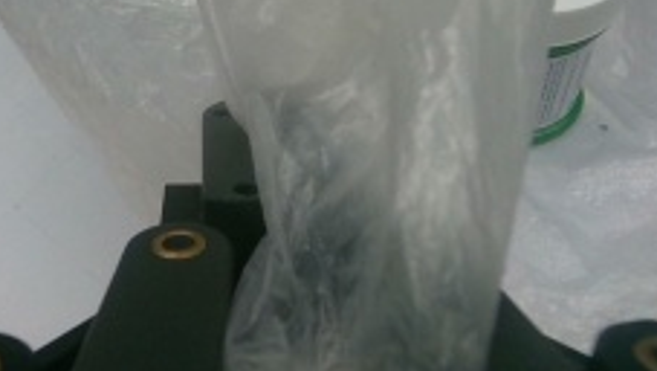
**Question:** How far from the camera would you say the surface at (44,334) is? (Unit: inches) No need to be exact.
**Answer:** 7in

**Question:** Looking at this photo, is the surface at (539,143) farther from the camera than the jar at (580,18)?
**Answer:** Yep

**Question:** I'm checking: the surface at (39,131) further than 4in from the camera?
**Answer:** Yep

